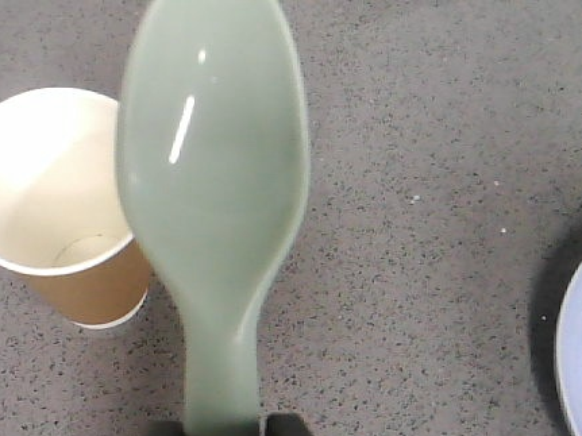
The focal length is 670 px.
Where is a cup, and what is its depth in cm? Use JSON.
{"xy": [35, 203], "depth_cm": 33.0}
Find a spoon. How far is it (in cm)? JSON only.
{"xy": [212, 118], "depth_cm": 14.6}
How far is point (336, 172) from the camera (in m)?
0.430
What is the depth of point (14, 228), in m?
0.320
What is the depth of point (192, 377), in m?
0.120
